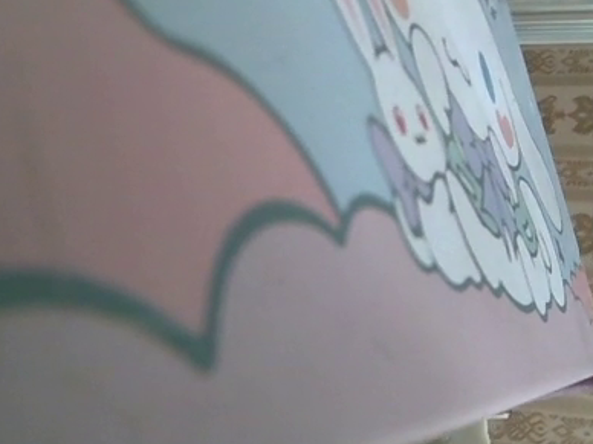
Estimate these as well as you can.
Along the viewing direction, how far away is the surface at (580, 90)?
699 mm.
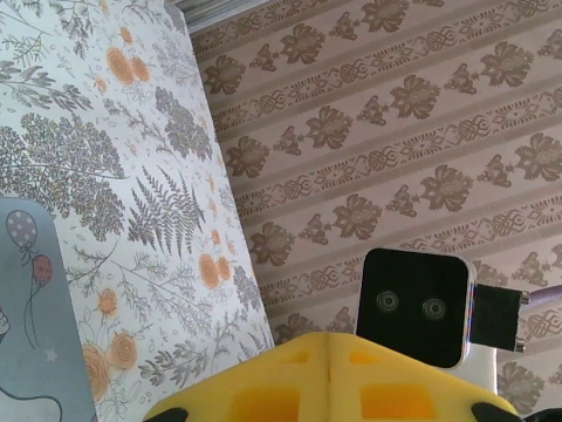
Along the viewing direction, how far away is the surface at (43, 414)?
192 mm.
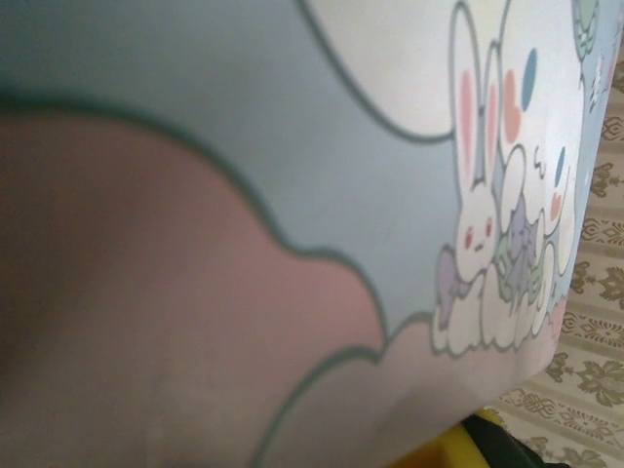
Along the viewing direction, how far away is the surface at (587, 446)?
542 mm.
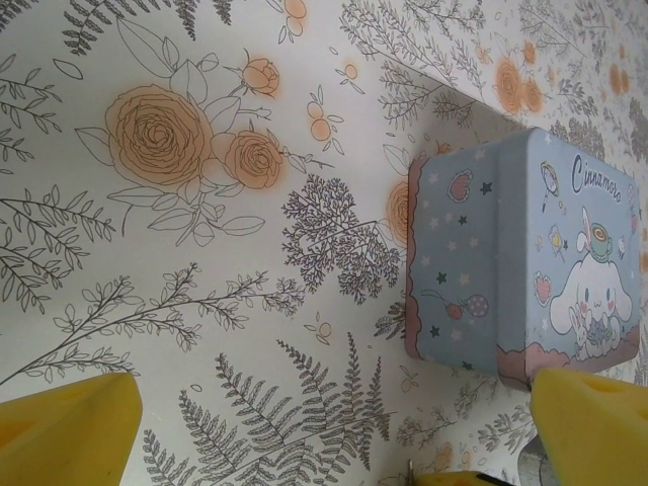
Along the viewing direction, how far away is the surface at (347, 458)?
207 mm.
